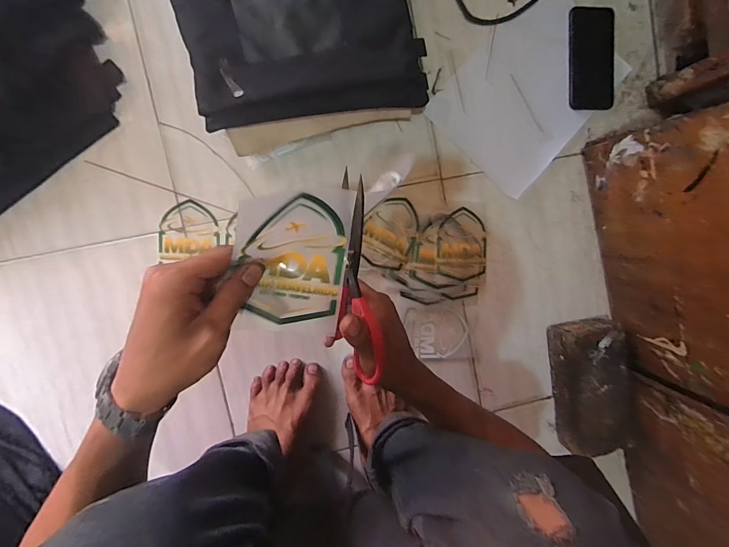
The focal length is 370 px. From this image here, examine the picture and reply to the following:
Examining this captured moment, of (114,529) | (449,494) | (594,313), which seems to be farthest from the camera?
(594,313)

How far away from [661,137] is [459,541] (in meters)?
0.496

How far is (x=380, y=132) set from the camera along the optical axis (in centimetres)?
54.6

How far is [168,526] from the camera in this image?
21.1 cm

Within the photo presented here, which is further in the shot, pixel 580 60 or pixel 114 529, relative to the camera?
pixel 580 60

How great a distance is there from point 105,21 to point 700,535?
1.077 m

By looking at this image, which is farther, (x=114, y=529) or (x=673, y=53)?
(x=673, y=53)

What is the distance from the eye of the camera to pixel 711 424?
444mm

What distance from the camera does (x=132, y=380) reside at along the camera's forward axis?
0.253 m

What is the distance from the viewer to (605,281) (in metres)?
0.598

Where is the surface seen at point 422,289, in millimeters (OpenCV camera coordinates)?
(92, 24, 577)

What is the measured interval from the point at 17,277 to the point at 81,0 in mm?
389

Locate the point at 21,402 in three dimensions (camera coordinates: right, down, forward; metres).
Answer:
(-0.488, 0.183, 0.544)

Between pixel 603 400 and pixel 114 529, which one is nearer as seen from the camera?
pixel 114 529

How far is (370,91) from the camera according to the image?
0.478 meters

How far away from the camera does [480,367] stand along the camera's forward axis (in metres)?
0.605

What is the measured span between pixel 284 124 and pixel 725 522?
0.757 meters

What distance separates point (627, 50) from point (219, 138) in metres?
0.653

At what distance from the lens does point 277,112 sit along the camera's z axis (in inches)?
18.59

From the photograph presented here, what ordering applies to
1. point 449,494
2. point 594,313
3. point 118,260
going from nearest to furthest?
1. point 449,494
2. point 118,260
3. point 594,313

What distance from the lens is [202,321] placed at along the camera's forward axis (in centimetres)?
26.0

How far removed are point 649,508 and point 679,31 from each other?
765 mm

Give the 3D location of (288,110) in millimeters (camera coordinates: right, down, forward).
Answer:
(-97, -212, 474)
